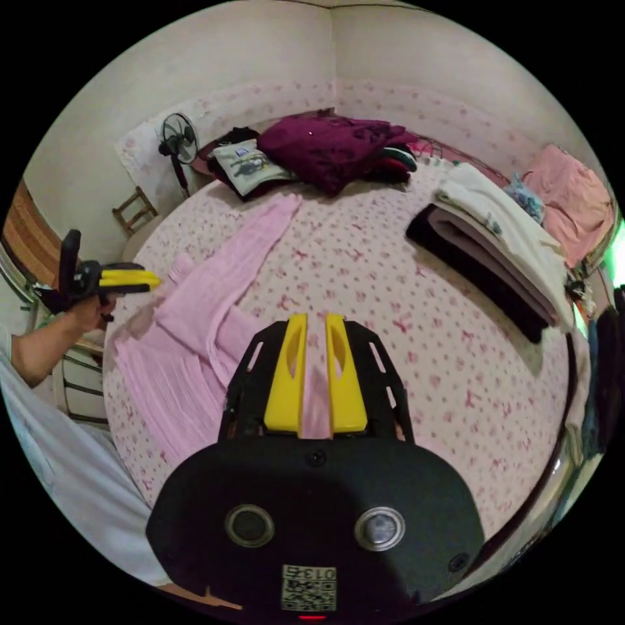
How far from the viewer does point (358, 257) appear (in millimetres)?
331

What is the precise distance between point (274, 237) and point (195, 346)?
27.1 cm

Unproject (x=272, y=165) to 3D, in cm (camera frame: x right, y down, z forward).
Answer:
(-11.7, -42.9, 40.0)

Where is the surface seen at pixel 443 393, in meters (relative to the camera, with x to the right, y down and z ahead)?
(0.194, 0.113, 0.218)

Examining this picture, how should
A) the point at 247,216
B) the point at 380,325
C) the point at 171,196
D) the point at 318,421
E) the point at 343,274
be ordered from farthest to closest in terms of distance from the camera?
the point at 171,196
the point at 247,216
the point at 343,274
the point at 380,325
the point at 318,421

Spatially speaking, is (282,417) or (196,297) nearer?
(282,417)

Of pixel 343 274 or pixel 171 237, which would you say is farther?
pixel 171 237

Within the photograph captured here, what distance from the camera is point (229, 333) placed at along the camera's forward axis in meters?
0.280

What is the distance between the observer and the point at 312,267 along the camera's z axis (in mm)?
329

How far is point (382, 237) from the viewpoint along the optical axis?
1.153ft

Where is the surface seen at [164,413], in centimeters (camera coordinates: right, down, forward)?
(-25.0, 16.0, 21.7)

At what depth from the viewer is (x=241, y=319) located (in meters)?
0.287

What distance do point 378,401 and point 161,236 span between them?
2.405 ft

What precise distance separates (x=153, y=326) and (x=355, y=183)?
65.9 cm

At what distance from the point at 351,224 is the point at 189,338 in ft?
1.327

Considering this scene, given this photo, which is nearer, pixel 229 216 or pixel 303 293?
pixel 303 293

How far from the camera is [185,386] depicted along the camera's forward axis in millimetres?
222

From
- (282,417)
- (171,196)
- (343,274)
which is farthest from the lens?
(171,196)

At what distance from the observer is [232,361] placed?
0.852 feet

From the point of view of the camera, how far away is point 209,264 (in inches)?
13.98

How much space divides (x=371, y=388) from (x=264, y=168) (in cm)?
56.9

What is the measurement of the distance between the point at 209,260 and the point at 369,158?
48.0cm

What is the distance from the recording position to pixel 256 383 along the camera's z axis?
7.3 centimetres
